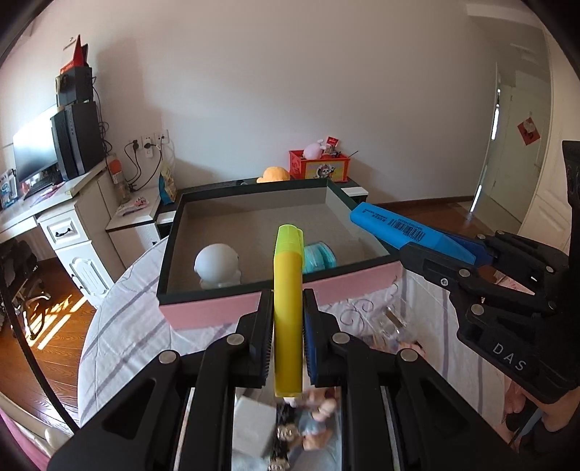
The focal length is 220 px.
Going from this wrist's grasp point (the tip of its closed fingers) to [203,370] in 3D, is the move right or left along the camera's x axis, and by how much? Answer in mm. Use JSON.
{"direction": "left", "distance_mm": 26}

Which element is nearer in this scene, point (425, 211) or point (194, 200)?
point (194, 200)

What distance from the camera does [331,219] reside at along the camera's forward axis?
401mm

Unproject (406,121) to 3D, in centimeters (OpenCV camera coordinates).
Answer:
(98.2, -94.6, 143.3)

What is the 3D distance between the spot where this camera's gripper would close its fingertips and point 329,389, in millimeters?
94

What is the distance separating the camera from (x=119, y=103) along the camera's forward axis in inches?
32.82

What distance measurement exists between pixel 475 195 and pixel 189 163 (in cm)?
351.1

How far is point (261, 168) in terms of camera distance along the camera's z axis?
1.369 meters

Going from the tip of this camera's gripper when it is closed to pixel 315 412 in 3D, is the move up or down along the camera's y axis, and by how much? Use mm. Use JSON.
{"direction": "down", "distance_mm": 97}

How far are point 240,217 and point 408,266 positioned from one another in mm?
325

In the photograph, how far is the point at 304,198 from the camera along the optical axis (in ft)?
1.413

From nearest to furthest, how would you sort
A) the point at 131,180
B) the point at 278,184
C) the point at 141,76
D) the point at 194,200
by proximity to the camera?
the point at 194,200 → the point at 278,184 → the point at 141,76 → the point at 131,180

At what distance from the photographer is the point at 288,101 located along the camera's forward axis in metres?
1.164

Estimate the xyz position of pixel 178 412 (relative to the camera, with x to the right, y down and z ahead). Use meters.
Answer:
(-0.034, 0.056, 0.049)

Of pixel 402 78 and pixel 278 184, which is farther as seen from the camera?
pixel 402 78

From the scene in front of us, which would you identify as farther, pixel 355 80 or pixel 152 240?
pixel 355 80

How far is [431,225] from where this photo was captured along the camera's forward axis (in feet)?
5.810

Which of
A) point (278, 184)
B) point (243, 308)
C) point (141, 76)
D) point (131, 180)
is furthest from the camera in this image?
point (131, 180)

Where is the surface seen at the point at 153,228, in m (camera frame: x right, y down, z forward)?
(-0.642, -0.050, 0.958)

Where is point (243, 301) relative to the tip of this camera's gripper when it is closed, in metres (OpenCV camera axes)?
(-0.041, 0.028, 0.082)

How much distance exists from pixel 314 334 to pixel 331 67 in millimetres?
1531

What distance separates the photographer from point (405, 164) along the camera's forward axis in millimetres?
1672

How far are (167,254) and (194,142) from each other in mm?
1139

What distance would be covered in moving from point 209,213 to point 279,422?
0.354 m

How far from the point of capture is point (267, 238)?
13.84 inches

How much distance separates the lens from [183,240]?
0.315 metres

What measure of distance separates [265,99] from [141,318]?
1283 millimetres
